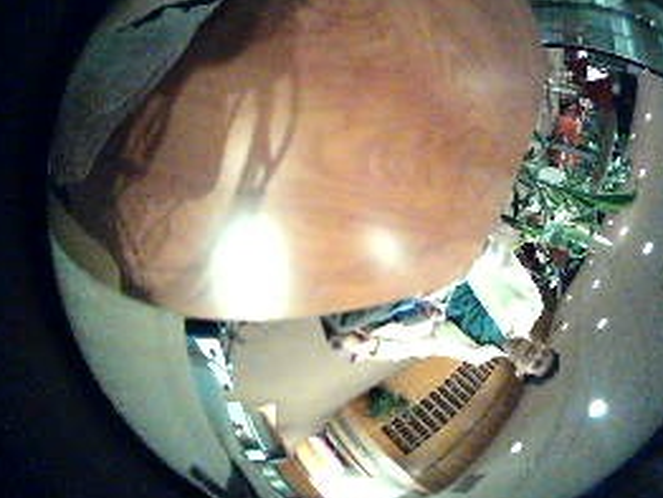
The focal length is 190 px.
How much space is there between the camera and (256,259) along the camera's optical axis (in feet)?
0.476

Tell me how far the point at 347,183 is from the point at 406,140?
0.062m

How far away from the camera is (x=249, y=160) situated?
105mm

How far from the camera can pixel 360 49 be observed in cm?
7.8

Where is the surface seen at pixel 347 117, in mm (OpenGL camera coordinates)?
(6, 85, -106)

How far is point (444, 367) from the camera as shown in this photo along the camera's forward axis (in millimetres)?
3864

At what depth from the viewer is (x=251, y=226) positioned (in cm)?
12.9

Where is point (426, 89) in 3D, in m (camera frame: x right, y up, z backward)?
(0.071, 0.128, -0.104)

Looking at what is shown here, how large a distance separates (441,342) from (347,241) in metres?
0.835

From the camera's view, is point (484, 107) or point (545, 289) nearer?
point (484, 107)

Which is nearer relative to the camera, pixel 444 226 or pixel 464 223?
pixel 444 226

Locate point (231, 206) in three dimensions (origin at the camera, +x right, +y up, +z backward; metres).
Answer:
(-0.064, 0.024, -0.117)

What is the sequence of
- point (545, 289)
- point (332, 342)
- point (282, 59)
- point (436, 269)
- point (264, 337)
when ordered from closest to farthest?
point (282, 59)
point (436, 269)
point (332, 342)
point (264, 337)
point (545, 289)

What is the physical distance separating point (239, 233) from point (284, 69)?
10.5 centimetres

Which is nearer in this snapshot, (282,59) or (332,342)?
(282,59)

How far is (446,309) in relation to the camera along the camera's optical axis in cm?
71.2

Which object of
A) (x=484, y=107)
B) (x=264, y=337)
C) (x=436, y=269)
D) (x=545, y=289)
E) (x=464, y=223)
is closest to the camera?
(x=484, y=107)

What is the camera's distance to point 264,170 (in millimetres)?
111

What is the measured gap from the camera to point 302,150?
0.364ft

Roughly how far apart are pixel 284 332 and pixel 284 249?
1.524 meters

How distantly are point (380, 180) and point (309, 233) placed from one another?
0.232ft

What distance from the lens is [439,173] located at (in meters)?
0.163

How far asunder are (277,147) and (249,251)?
0.074 m
